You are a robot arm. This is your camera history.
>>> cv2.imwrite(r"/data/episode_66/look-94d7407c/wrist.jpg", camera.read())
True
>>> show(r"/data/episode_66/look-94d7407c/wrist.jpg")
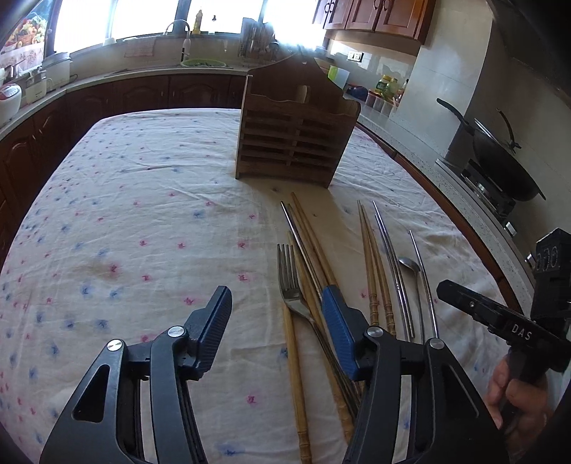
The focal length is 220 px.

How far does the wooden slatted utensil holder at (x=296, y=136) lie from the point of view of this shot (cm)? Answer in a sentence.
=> I'd estimate 25.9 cm.
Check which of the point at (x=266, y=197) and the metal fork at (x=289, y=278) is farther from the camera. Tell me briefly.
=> Farther: the point at (x=266, y=197)
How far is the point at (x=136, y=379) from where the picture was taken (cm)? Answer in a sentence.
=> The camera is 6.0 cm from the point at (x=136, y=379).
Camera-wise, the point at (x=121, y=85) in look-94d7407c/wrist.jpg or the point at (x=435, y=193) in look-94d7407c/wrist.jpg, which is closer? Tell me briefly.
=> The point at (x=435, y=193) in look-94d7407c/wrist.jpg, I think.
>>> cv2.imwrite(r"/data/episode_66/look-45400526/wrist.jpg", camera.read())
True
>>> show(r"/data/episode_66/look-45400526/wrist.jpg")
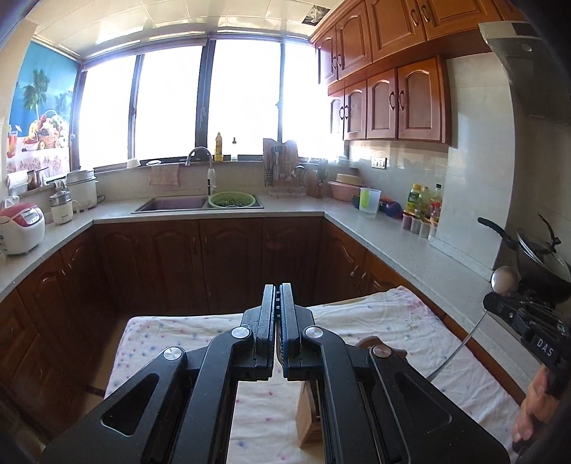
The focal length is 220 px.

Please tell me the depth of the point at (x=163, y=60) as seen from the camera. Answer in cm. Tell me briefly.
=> Around 132.3 cm.
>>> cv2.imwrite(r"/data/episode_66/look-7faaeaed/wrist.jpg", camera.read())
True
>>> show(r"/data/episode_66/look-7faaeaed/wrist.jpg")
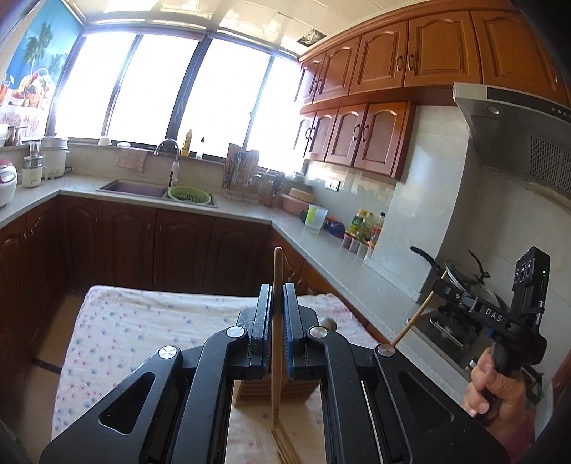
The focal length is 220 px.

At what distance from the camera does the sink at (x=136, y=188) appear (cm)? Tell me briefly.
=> Roughly 136.8 cm from the viewpoint.
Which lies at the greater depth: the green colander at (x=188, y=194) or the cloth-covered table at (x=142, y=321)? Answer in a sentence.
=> I think the green colander.
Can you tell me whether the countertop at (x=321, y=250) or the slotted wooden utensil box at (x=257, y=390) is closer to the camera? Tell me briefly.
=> The slotted wooden utensil box.
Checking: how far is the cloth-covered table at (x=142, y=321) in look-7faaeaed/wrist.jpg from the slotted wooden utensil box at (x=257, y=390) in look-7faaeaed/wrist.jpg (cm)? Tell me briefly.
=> Somewhere around 30.9 cm.
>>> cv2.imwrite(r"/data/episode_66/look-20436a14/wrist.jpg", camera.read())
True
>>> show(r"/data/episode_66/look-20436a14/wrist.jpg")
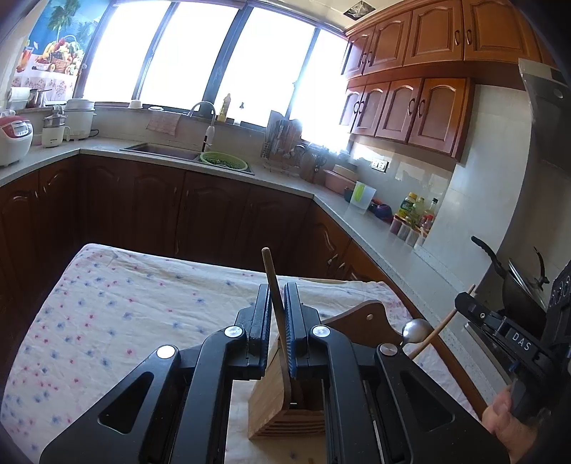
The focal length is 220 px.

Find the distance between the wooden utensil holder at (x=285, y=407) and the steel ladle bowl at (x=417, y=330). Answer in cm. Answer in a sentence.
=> They're about 16.6 cm apart.
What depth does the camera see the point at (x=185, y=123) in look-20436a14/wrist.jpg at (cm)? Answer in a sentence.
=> I'd estimate 137.1 cm.
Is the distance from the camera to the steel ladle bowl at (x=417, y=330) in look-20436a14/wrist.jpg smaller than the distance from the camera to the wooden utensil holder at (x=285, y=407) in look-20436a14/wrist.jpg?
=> no
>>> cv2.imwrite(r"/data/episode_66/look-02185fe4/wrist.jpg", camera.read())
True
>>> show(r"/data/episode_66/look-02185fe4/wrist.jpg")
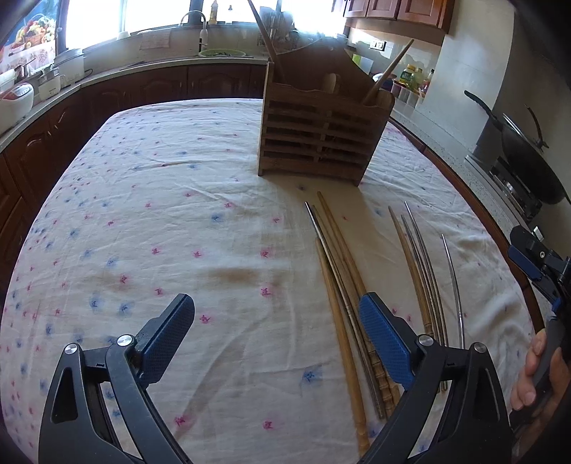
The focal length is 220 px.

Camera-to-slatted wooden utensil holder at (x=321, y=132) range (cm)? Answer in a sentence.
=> It's 22.8 cm away.
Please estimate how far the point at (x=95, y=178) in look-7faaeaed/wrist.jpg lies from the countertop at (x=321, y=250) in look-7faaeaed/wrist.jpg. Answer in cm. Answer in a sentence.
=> The distance is about 169.1 cm.
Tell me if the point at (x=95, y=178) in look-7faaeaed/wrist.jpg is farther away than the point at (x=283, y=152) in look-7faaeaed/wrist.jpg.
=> no
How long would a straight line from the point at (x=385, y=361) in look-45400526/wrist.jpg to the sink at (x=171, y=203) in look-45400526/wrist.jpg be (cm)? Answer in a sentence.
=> I'd say 162.0 cm.
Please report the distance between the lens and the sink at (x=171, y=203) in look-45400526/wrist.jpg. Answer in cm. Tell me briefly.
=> Around 145.5 cm.
